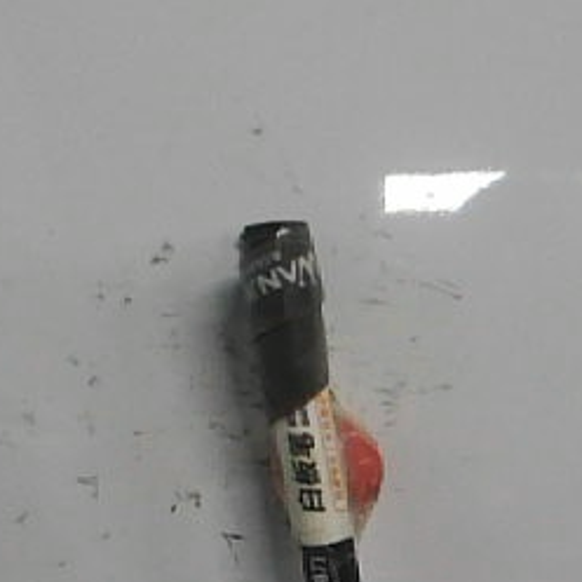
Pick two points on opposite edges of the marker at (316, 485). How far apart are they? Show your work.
True size ≈ 1.6 cm
Edge pixels: (282, 491), (345, 481)
Size in pixels = √((345 − 282)² + (491 − 481)²) = 64 px
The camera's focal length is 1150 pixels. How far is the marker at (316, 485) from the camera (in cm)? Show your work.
Distance = focal length × true size / size in pixels = 1150 × 1.6 / 64 = 28.8 cm
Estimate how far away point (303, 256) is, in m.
0.283
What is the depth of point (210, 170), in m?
0.307
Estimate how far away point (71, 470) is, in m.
0.318
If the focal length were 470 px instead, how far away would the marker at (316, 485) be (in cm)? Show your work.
Distance = focal length × true size / size in pixels = 470 × 1.6 / 64 = 11.8 cm
